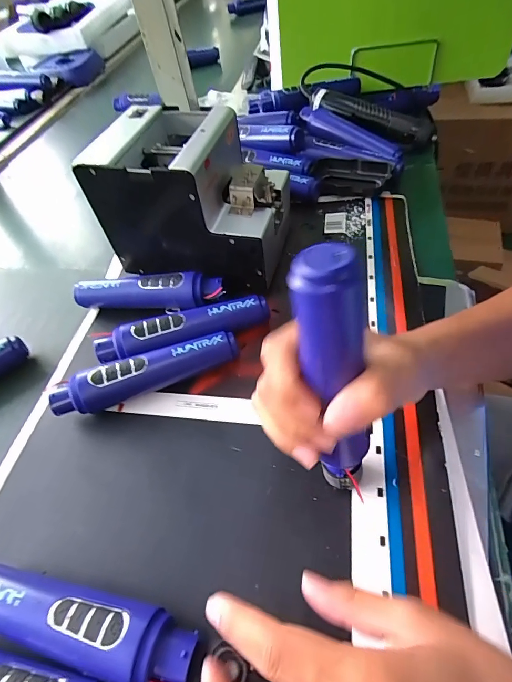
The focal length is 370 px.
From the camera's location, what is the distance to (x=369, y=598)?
0.204 metres

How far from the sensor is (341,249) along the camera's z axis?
0.167 metres

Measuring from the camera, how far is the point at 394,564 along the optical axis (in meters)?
0.254

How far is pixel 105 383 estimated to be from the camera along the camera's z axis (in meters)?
0.329

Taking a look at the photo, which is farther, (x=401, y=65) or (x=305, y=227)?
(x=401, y=65)

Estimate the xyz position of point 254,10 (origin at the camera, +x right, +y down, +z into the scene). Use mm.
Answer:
(-4, -999, 1110)

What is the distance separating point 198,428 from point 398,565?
18.4cm

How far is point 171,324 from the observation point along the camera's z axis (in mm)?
366

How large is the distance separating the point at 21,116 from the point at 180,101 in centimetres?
53.9

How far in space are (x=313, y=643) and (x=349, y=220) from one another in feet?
1.425

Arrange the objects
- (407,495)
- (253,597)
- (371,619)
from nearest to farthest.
1. (371,619)
2. (253,597)
3. (407,495)

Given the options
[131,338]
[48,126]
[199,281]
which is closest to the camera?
[131,338]

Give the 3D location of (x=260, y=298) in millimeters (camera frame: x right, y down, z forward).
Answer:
(5, -44, 380)

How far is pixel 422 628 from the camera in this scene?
0.577 feet

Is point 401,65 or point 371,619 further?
point 401,65

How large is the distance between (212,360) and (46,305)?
26.8 centimetres

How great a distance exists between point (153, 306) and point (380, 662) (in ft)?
1.158

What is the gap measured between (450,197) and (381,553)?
1460 mm

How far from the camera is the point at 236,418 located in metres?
0.335

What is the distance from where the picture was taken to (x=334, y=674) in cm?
15.0

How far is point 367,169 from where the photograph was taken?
50.0 centimetres

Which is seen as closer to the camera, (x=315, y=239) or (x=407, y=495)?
(x=407, y=495)

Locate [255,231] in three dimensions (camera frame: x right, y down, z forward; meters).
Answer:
(-0.001, -0.108, 0.363)
